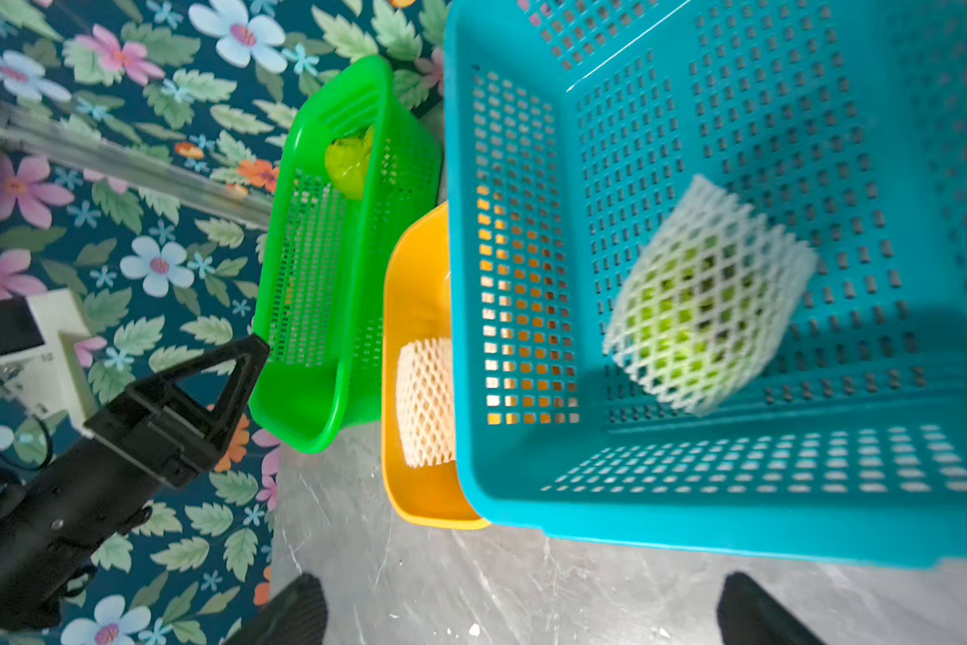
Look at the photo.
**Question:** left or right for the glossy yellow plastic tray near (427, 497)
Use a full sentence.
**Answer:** Aligning the TCP with the glossy yellow plastic tray near (427, 497) requires a shift to the left.

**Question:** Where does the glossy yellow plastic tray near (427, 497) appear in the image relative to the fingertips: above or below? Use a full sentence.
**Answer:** The glossy yellow plastic tray near (427, 497) appears above the fingertips in the image.

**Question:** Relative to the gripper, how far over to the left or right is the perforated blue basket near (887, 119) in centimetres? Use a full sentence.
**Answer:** The arm's lateral step to align the jaws with the perforated blue basket near (887, 119) is 19.2 centimetres right.

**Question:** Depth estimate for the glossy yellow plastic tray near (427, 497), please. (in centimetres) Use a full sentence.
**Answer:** The estimated depth of the glossy yellow plastic tray near (427, 497) from the camera is 36.3 centimetres.

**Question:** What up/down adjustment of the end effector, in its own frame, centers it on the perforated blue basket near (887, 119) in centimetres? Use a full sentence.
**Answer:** According to the wrist camera, the perforated blue basket near (887, 119) sits relative to the claw's center line at 9.7 centimetres up.

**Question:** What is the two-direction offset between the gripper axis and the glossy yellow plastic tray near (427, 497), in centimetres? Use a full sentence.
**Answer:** To line the gripper up with the glossy yellow plastic tray near (427, 497) in its own frame, it should move 7.4 centimetres left and 17.4 centimetres down.

